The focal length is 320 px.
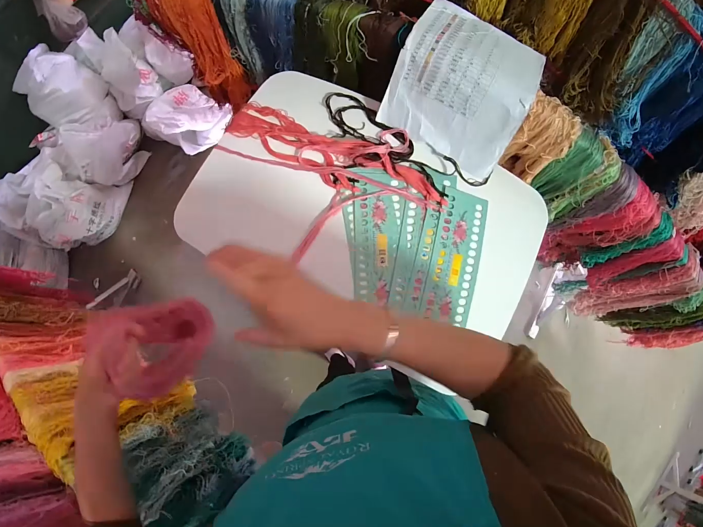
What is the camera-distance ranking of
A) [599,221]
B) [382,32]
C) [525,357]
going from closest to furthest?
[525,357], [382,32], [599,221]

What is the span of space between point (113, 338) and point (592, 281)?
93.2 cm

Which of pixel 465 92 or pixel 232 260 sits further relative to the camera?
pixel 465 92

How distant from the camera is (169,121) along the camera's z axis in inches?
53.96

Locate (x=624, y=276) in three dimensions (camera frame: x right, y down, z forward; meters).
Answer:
(0.619, 0.027, 0.511)

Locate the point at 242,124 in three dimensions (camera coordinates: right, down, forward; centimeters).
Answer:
(-19.5, -25.3, 50.8)

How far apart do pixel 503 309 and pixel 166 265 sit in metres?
1.524

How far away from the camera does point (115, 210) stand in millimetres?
1397

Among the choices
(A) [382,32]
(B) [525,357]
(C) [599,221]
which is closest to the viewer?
(B) [525,357]

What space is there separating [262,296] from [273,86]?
44.5 centimetres

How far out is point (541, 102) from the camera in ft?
1.204

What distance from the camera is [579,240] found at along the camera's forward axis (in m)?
0.575

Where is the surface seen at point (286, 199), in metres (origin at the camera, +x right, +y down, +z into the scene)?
(-0.100, -0.100, 0.476)

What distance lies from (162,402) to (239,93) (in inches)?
36.69

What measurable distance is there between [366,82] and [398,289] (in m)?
0.393

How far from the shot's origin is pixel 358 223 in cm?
47.9

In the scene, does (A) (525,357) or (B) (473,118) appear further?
(B) (473,118)

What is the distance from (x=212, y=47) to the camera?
61.6 centimetres

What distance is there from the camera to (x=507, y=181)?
0.491 meters

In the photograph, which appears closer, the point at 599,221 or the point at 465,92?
the point at 465,92

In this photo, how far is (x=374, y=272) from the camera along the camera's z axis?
1.542 feet

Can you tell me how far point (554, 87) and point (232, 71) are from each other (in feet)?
2.520

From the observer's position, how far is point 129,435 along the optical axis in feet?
1.682
